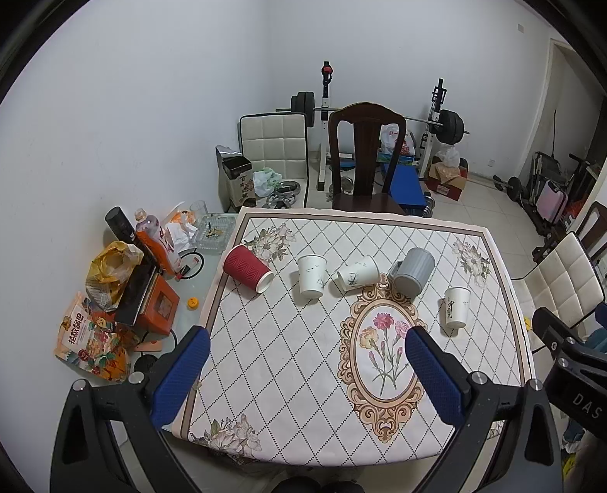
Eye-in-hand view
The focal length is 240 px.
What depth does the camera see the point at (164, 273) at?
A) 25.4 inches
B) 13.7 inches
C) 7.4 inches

A)

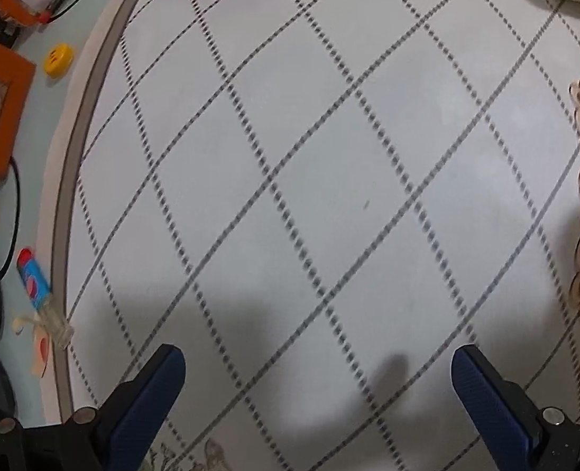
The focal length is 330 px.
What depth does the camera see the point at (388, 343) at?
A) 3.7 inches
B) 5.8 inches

B)

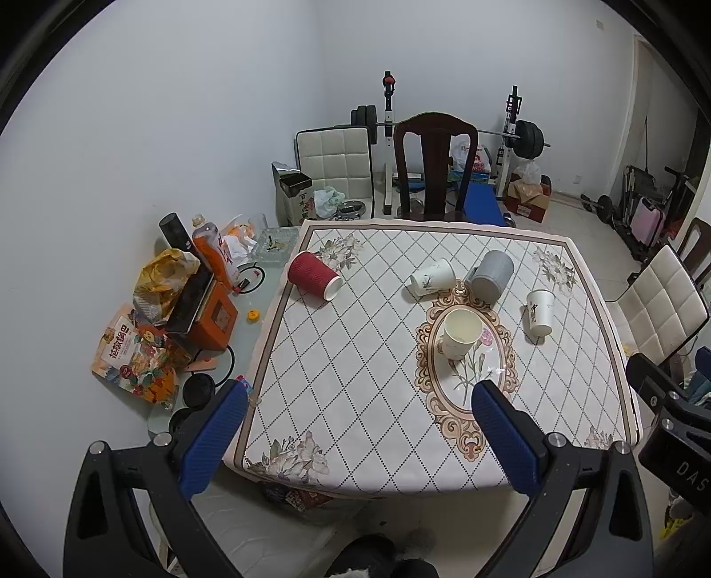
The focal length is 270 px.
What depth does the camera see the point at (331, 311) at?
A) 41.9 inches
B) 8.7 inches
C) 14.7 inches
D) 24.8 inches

D)

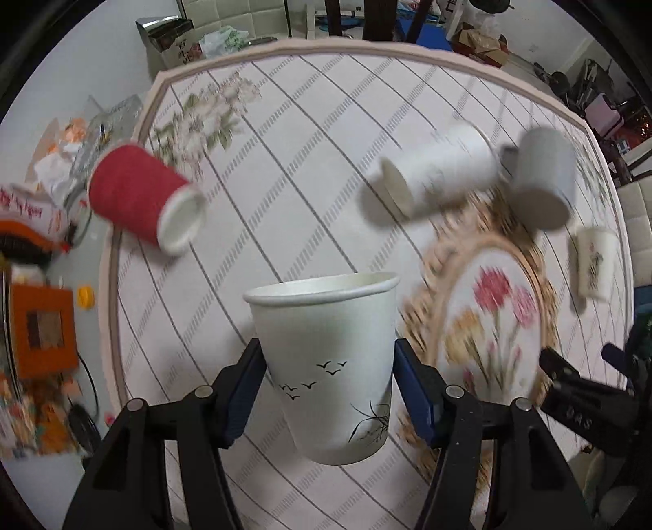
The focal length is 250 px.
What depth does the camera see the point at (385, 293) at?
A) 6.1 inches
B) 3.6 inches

B)

